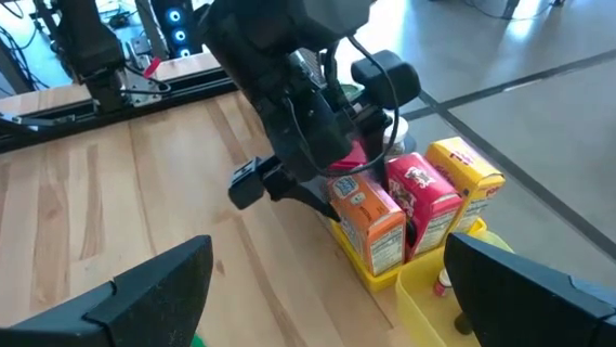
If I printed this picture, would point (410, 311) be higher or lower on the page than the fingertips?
Point (410, 311) is lower in the picture.
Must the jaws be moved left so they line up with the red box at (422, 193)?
no
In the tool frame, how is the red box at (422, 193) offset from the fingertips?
Move 10.1 cm right, 6.1 cm down and 21.6 cm forward.
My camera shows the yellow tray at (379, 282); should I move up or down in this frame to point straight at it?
Down, in the camera frame.
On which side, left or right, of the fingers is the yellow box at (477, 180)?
Right!
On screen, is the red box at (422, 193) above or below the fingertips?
In the picture, the red box at (422, 193) is above the fingertips.
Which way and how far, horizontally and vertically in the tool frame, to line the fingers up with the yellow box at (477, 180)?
It's 15.6 cm right and 5.1 cm down.
